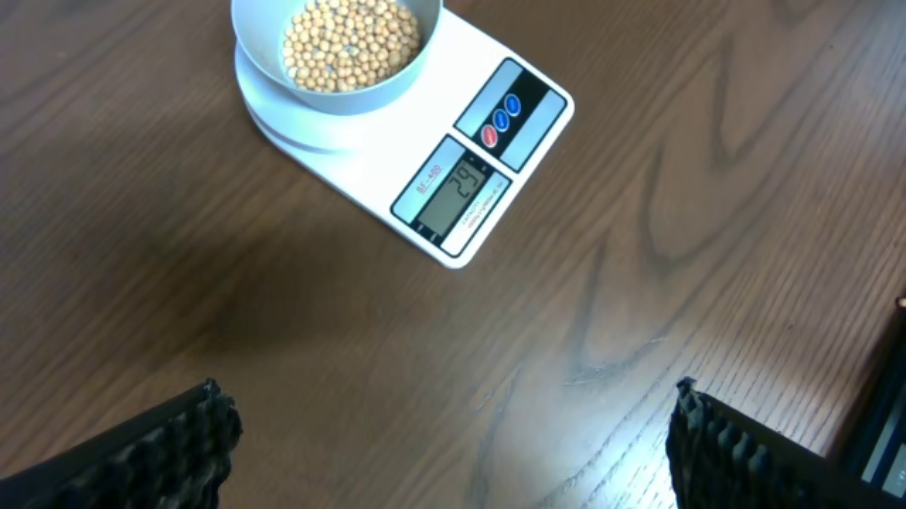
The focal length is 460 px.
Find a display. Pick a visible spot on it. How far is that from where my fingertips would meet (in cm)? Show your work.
Where the fingertips would meet: pixel (452, 417), depth: about 9.5 cm
Display: pixel (455, 195), depth: about 30.6 cm
Forward = object depth - fingertip depth = 30.6 - 9.5 = 21.1 cm
Right of the fingertips: about 0.0 cm
Down from the fingertips: about -7.3 cm
Total distance = sqrt(forward^2 + right^2 + down^2) = sqrt(21.1^2 + 0.0^2 + (-7.3)^2) = 22.3 cm
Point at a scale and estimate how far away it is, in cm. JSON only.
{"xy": [432, 157], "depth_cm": 30.7}
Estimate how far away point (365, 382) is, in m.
0.297
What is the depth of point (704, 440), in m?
0.083
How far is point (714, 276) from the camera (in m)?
0.319
